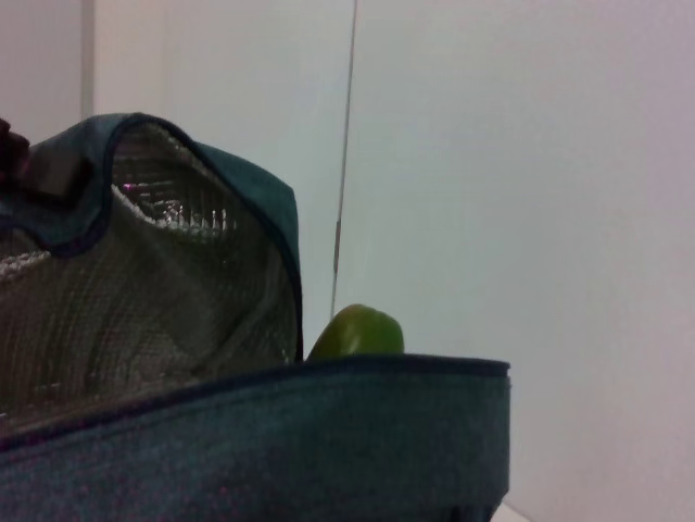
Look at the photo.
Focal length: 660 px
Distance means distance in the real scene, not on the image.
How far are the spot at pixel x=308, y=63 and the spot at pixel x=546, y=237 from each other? 10.3 inches
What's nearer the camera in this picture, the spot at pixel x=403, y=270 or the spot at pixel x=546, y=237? the spot at pixel x=546, y=237
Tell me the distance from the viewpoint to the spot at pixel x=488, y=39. 15.6 inches
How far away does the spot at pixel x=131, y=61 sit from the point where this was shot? 35.3 inches
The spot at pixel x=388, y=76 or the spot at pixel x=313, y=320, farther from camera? the spot at pixel x=313, y=320
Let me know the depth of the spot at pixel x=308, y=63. 21.2 inches
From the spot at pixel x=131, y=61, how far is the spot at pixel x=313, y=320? 21.0 inches
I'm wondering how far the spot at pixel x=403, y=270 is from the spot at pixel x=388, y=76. 5.4 inches
